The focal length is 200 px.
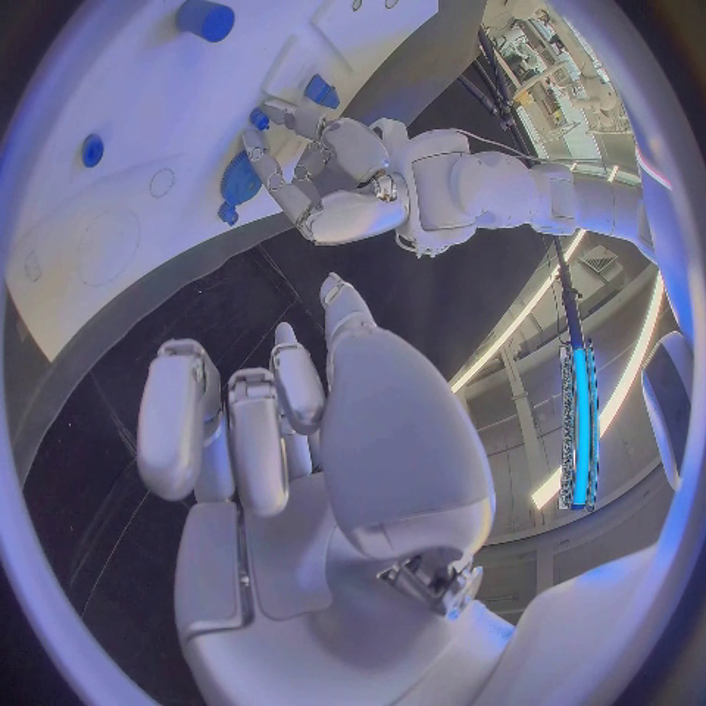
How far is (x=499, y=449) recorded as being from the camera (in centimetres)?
207.5

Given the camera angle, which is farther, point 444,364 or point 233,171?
point 444,364

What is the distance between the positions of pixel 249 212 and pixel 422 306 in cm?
91.5

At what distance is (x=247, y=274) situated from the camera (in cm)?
84.0

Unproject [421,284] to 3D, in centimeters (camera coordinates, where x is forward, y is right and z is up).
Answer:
(91.7, 37.3, 26.8)

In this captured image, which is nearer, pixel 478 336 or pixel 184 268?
pixel 184 268

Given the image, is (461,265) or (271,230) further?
(461,265)

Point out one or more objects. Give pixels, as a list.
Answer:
- empty palm (289, 558)

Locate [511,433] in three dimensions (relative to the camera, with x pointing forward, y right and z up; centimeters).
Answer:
(198.6, 216.8, -85.0)

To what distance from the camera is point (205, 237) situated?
0.21 metres

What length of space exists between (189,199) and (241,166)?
0.06 metres

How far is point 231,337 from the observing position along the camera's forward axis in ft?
2.41

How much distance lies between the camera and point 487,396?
2463mm

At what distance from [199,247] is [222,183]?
87mm

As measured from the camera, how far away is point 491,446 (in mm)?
2192

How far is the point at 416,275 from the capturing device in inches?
35.18

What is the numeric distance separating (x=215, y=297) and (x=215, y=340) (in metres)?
0.14

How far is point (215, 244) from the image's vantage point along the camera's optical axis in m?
0.24
